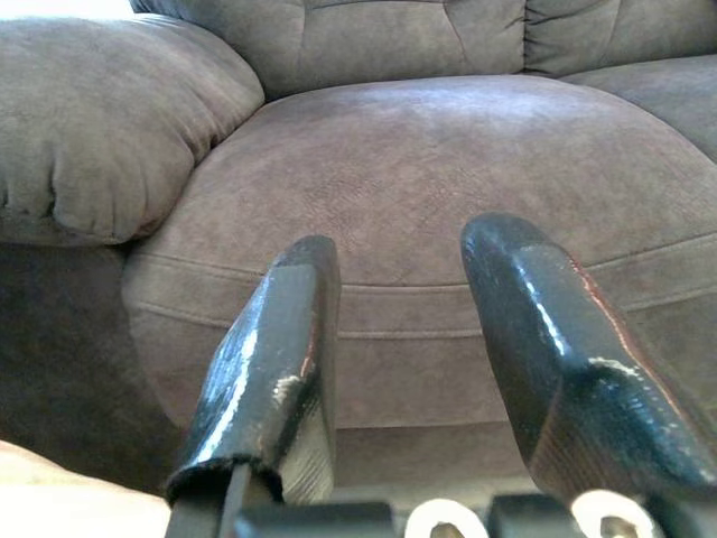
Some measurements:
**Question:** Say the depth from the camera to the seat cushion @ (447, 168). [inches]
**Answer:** The seat cushion @ (447, 168) has a depth from the camera of 14.5 in.

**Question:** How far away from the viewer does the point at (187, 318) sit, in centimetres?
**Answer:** From where the picture was taken, the point at (187, 318) is about 33.0 cm away.

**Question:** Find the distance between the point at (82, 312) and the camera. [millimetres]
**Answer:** The range from the camera to the point at (82, 312) is 344 mm.

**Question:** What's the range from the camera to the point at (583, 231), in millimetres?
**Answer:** The depth of the point at (583, 231) is 335 mm.

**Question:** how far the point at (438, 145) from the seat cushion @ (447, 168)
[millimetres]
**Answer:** The vector from the point at (438, 145) to the seat cushion @ (447, 168) has a length of 34 mm.

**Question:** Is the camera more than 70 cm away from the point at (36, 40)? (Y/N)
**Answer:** N

